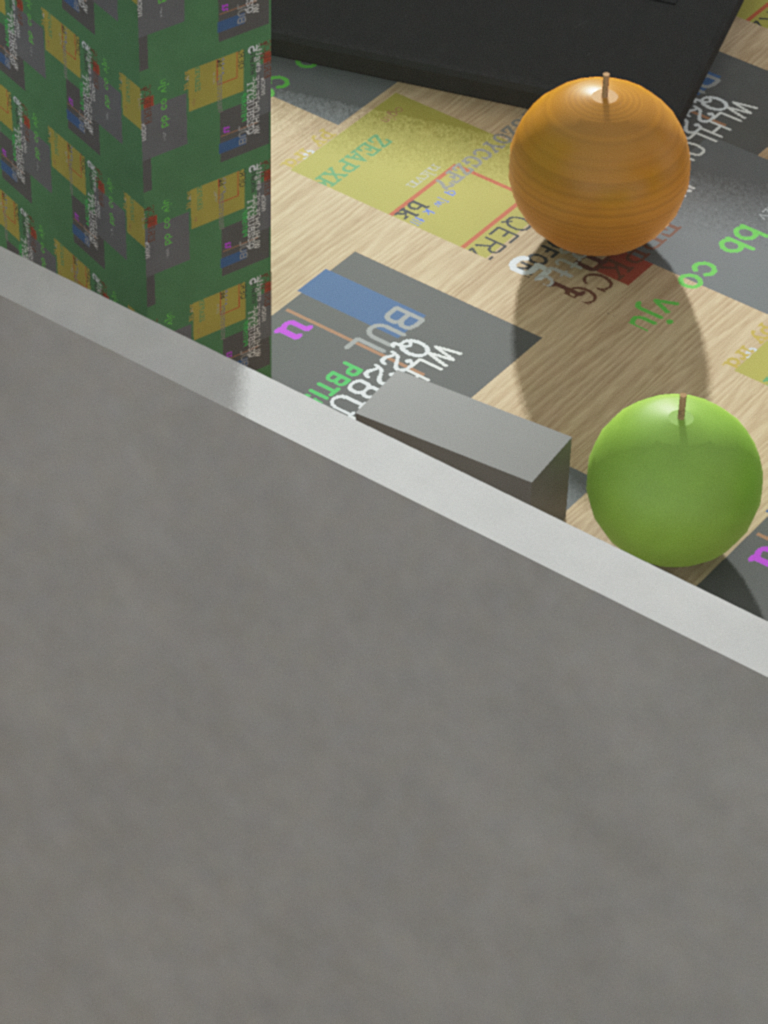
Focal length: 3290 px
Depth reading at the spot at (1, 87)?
about 1.21m
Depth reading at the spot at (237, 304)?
about 1.21m
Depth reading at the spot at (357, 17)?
about 1.42m
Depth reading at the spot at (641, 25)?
about 1.42m
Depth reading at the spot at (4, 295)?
about 1.07m
